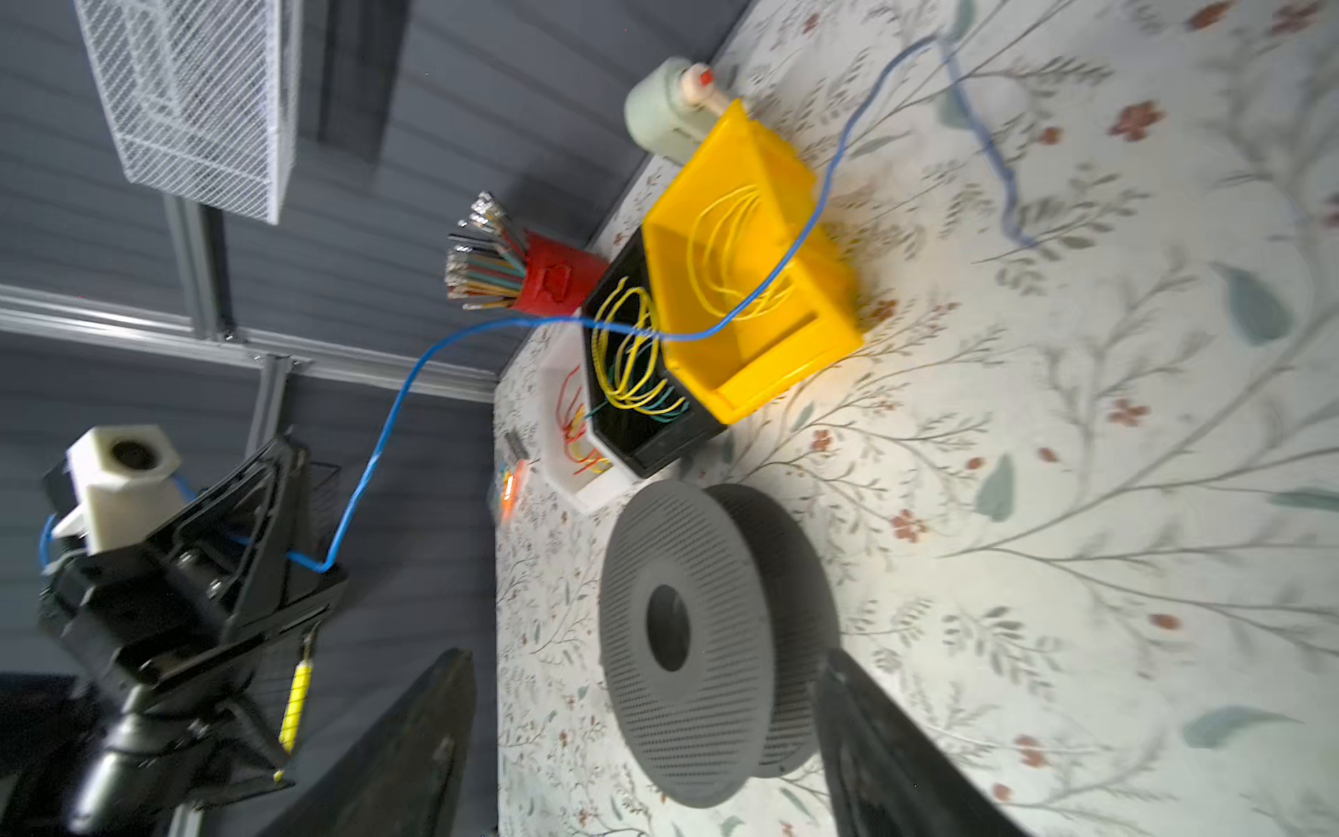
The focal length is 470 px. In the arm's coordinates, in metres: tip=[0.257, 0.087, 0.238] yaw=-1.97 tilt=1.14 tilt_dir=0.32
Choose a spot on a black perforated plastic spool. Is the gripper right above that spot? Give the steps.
Black perforated plastic spool: at (802, 608)
Where the gripper would land: (640, 676)
Error right in the image ≈ -0.110 m, after correcting for the viewing angle (in raw pixels, the point is right of the landing spot)
Error up in the image ≈ -0.009 m, after correcting for the viewing angle (in raw pixels, the point is above the landing spot)
Image right, in the arm's axes = (cos(yaw), sin(yaw)) = (cos(-1.97), sin(-1.97)) = (-0.389, -0.921)
Image up, in the arm's axes = (-sin(yaw), cos(yaw)) = (0.921, -0.389)
Move = error right * image right + error up * image up = -0.110 * (-0.389, -0.921) + (-0.009) * (0.921, -0.389) = (0.035, 0.105) m
Goal = tip + move = (0.257, 0.087) + (0.035, 0.105) = (0.292, 0.192) m
Length of the move = sqrt(0.035^2 + 0.105^2) = 0.111 m
Lined up (within 0.02 m)? 0.111 >= 0.02, so no
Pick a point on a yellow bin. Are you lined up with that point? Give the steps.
Yellow bin: at (750, 158)
Where the gripper would land: (640, 676)
Error right in the image ≈ -0.079 m, after correcting for the viewing angle (in raw pixels, the point is right of the landing spot)
Error up in the image ≈ 0.256 m
Image right, in the arm's axes = (cos(yaw), sin(yaw)) = (cos(-1.97), sin(-1.97)) = (-0.389, -0.921)
Image up, in the arm's axes = (-sin(yaw), cos(yaw)) = (0.921, -0.389)
Move = error right * image right + error up * image up = -0.079 * (-0.389, -0.921) + 0.256 * (0.921, -0.389) = (0.267, -0.027) m
Goal = tip + move = (0.257, 0.087) + (0.267, -0.027) = (0.524, 0.060) m
Length of the move = sqrt(0.267^2 + (-0.027)^2) = 0.268 m
Lined up (within 0.02 m)? 0.268 >= 0.02, so no
